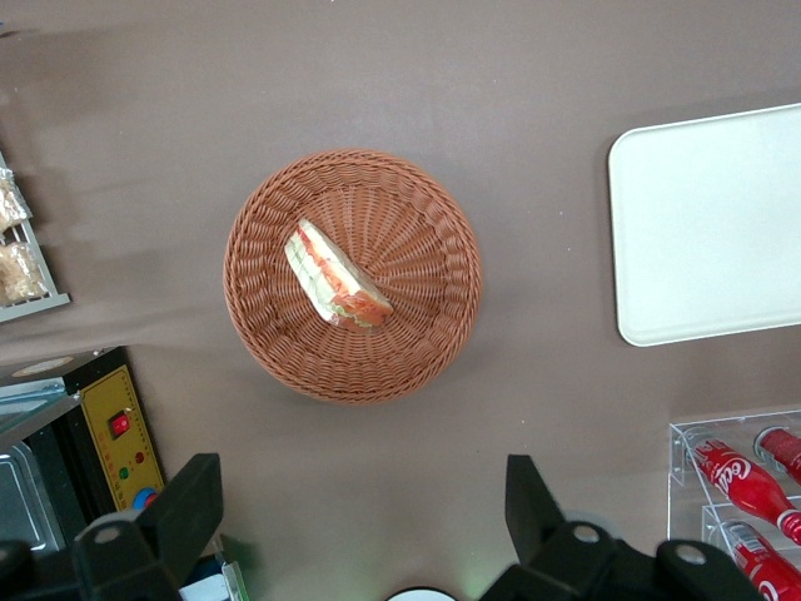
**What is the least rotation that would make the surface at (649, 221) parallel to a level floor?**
0°.

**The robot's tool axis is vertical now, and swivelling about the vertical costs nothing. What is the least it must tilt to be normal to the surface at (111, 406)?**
89°.

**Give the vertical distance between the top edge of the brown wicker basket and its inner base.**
4.4 cm.

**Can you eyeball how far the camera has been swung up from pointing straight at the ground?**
12°.

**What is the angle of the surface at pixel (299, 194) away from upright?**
37°.

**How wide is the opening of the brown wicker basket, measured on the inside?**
27.4 cm.

